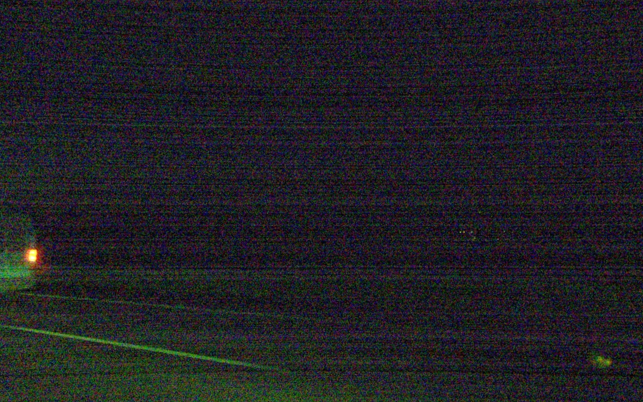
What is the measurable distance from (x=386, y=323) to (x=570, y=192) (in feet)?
61.4

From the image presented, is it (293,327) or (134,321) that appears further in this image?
(134,321)

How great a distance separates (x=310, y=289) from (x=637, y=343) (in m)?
9.05

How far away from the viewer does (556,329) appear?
9.09 meters

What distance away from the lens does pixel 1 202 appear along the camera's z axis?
45.3 feet

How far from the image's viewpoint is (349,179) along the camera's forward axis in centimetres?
4125

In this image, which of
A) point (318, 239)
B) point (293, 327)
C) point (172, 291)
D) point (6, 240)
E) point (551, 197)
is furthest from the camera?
point (318, 239)

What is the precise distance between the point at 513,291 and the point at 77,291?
544 inches

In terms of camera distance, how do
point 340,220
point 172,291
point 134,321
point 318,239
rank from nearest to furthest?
point 134,321
point 172,291
point 340,220
point 318,239

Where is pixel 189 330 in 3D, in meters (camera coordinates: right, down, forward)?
(-2.42, 2.28, 9.14)

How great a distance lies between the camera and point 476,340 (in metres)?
8.20

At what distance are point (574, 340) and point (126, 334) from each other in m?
7.56

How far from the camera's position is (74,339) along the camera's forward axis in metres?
8.20

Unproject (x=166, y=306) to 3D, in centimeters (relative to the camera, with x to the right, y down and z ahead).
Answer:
(-397, 260, 1287)

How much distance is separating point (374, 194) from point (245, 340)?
34847 millimetres

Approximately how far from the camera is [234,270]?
16.9 meters

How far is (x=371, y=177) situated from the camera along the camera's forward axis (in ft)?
138

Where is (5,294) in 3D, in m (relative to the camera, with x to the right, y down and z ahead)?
(-8.80, 2.52, 14.09)

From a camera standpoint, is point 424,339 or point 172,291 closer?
point 424,339

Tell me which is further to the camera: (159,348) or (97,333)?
(97,333)

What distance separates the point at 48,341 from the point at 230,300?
626cm

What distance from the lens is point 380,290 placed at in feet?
46.1

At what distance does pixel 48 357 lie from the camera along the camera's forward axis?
22.5ft
